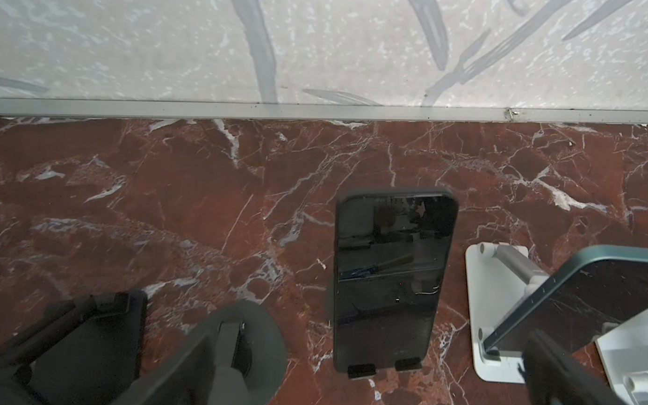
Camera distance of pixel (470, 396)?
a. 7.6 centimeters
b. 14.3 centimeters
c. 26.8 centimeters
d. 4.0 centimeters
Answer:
c. 26.8 centimeters
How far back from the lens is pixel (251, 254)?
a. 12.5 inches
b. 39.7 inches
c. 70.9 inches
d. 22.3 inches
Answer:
a. 12.5 inches
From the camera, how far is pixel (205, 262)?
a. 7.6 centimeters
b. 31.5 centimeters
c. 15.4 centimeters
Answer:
b. 31.5 centimeters
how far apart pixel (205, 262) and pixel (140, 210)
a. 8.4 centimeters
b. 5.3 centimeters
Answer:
a. 8.4 centimeters
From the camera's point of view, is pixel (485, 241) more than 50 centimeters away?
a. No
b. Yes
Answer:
a. No
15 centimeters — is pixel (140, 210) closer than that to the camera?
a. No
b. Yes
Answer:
a. No
